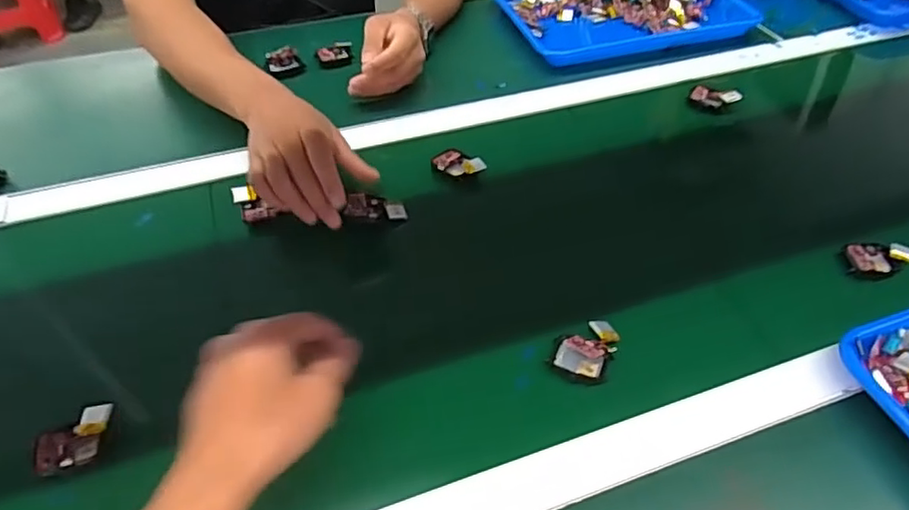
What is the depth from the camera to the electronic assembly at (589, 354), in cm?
46.8
